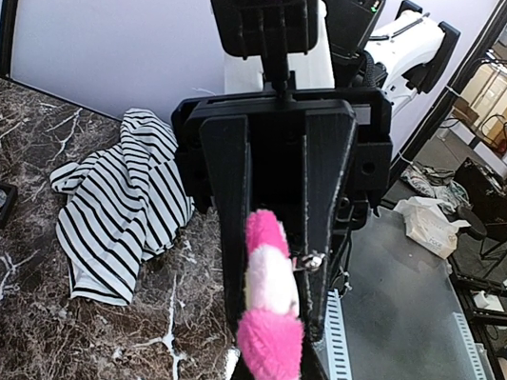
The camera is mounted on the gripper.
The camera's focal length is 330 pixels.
**How far apart are the fingertips and the striped garment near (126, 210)?**
0.397 metres

